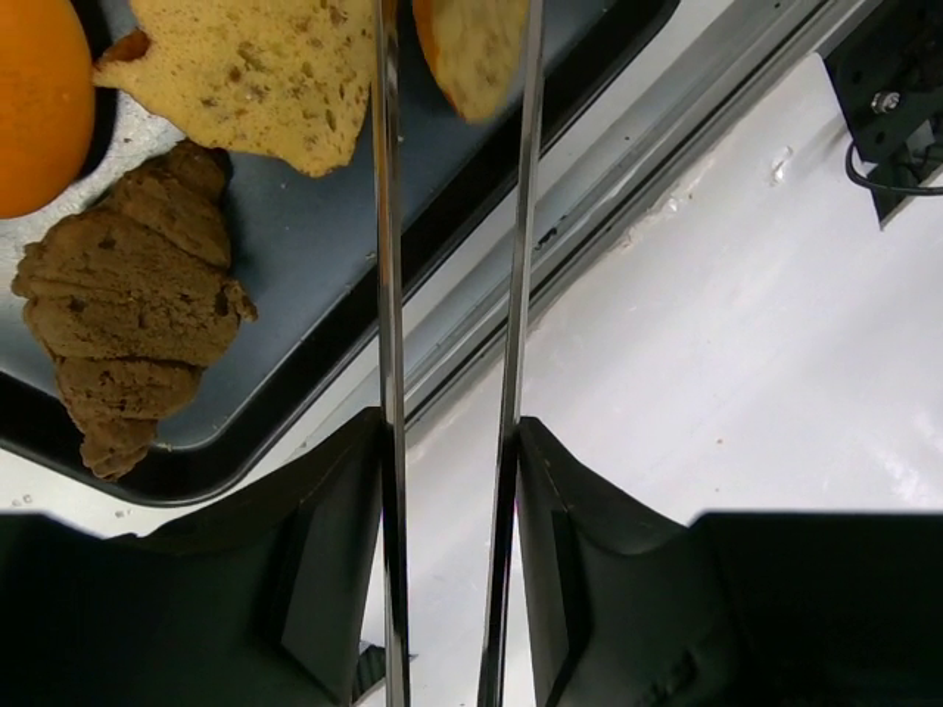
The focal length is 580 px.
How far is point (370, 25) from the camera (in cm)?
20.1
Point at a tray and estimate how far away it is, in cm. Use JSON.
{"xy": [324, 251], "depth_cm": 25.4}
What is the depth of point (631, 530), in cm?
7.3
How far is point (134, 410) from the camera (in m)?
0.20
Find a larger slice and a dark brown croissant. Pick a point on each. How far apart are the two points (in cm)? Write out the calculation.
Larger slice: at (251, 67), depth ≈ 19.5 cm
Dark brown croissant: at (133, 310), depth ≈ 19.1 cm
Offset in the image plane ≈ 9.1 cm
Depth offset = 19.5 − 19.1 = 0.4 cm
Total distance = √(offset in the image plane² + depth offset²) = √(9.1² + 0.4²) = 9.1 cm
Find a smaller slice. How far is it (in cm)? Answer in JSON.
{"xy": [472, 52], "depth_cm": 21.0}
